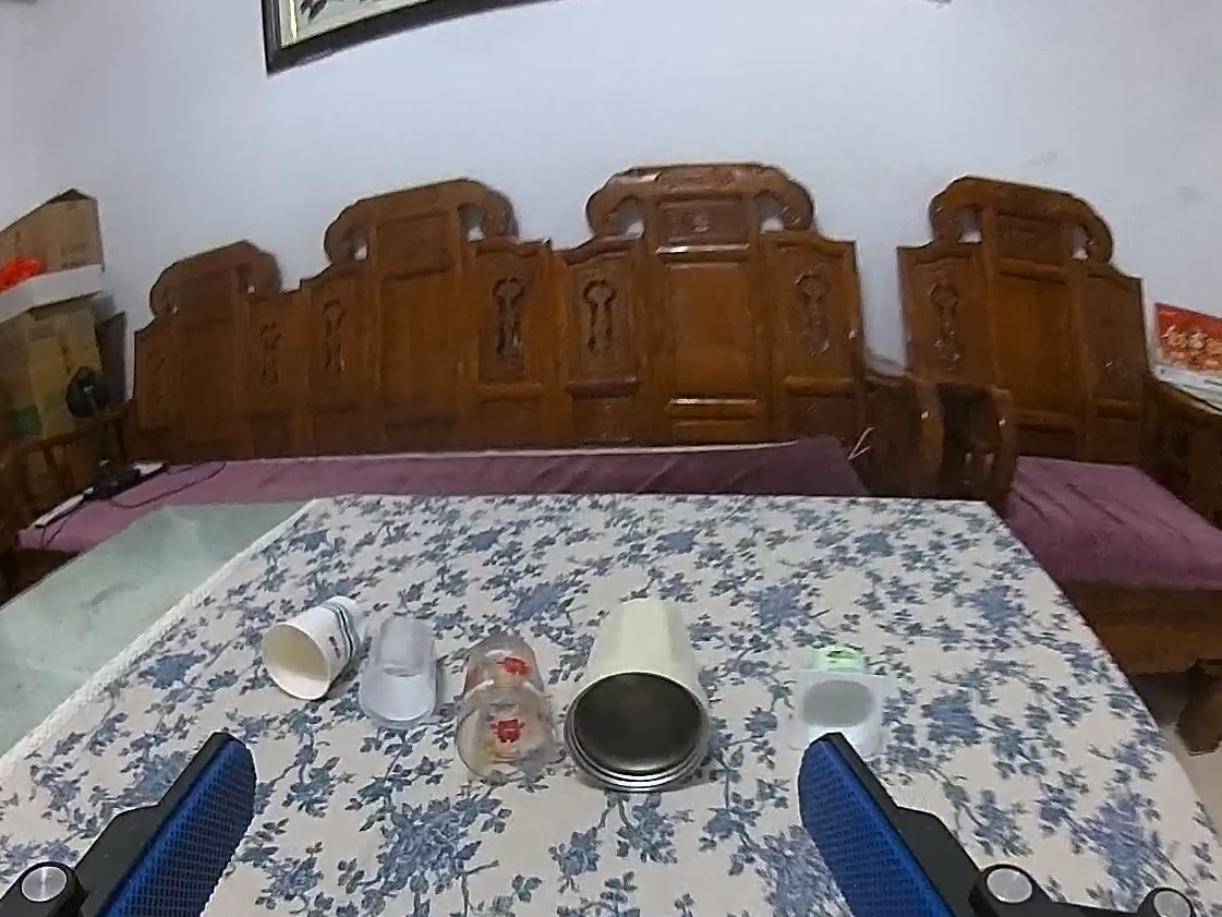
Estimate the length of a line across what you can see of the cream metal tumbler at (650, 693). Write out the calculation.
Physical size ≈ 8.6 cm
Opposite edges: (565, 717), (699, 680)
Size in the image = √((699 - 565)² + (717 - 680)²) = 139 px
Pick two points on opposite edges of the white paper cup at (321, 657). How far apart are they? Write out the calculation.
Physical size ≈ 6.6 cm
Opposite edges: (300, 613), (335, 686)
Size in the image = √((335 - 300)² + (686 - 613)²) = 81 px
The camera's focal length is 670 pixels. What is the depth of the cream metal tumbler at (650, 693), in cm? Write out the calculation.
Distance = focal length · physical size / size in the image = 670 · 8.6 / 139 = 41.5 cm
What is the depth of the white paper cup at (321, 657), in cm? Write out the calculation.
Distance = focal length · physical size / size in the image = 670 · 6.6 / 81 = 54.6 cm
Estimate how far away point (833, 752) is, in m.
0.10
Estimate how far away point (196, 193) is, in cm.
166.8
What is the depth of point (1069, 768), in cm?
34.2
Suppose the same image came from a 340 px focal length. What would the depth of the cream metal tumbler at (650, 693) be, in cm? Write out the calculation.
Distance = focal length · physical size / size in the image = 340 · 8.6 / 139 = 21.0 cm
